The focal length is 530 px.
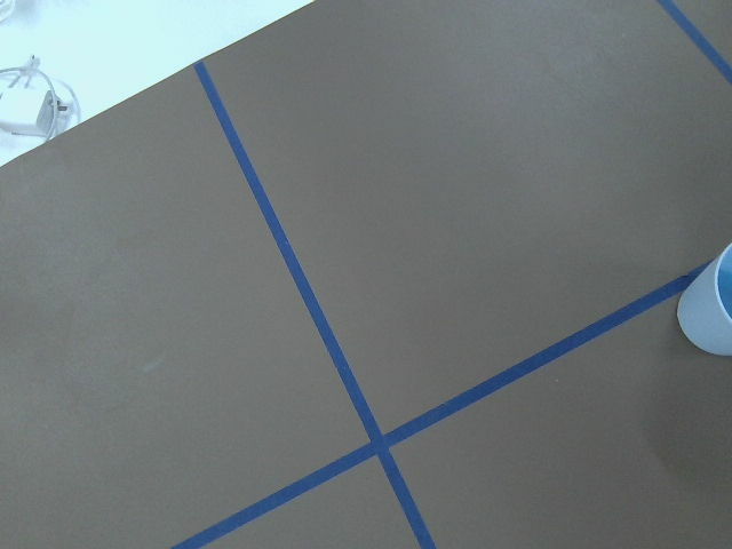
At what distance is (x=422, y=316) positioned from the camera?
1.396 feet

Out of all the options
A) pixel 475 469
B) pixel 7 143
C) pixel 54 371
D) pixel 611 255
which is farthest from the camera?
pixel 7 143

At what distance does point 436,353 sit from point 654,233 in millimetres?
197

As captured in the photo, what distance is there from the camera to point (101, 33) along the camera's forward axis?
1.965 feet

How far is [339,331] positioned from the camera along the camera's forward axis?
43.1 centimetres

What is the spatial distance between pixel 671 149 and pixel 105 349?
50.2 centimetres

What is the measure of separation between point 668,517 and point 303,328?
0.976ft

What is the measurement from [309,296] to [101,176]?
9.36 inches

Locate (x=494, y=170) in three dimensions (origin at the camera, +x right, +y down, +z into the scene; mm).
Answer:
(109, -90, 450)

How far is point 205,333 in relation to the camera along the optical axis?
446 mm

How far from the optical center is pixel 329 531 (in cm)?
39.2

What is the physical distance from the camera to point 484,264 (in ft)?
1.411

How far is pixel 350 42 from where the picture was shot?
503mm

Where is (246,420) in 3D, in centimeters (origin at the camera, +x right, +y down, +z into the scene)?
(-9.5, 11.4, 42.2)

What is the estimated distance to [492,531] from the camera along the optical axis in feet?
1.242

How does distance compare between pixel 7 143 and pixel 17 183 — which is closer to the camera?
pixel 17 183

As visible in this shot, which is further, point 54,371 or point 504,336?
point 54,371

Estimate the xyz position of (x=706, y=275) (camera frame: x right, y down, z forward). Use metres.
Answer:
(0.230, -0.001, 0.358)

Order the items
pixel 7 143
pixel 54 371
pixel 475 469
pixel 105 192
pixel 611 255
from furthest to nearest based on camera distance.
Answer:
pixel 7 143
pixel 105 192
pixel 54 371
pixel 611 255
pixel 475 469

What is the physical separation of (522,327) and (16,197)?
0.479 m

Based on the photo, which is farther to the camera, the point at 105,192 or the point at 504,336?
the point at 105,192

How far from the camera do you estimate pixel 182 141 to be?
0.498 m

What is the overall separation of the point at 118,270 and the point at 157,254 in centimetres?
3.8
